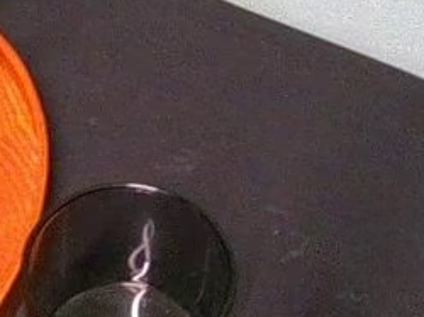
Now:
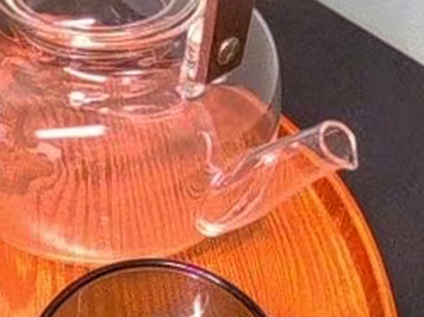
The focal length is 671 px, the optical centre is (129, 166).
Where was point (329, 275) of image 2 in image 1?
[3, 108]
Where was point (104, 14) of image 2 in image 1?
out of view
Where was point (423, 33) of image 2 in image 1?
out of view
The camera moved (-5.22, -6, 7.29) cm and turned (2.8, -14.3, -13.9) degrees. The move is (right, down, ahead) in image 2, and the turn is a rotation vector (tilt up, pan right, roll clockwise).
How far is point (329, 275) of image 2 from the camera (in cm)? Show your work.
In image 1: (3, 108)
Lens distortion: small
With the camera's turn undone = (3, 108) rotated by (-2.8, 14.3, 13.9) degrees = (184, 133)
Shift in x = 184 - 329 = -145 px
Pixels from centre = 184 - 129 = 55 px
Depth = (focal length × move right - pixels from centre × move ahead) / shift = (671 × (-5.22) - 55 × 7.29) / (-145) = (-3502.62 - 400.95) / (-145) = -3903.57 / (-145) = 26.9 cm
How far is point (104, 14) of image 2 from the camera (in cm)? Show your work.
In image 1: out of view, so can't triangulate
Depth ≈ 22.9 cm
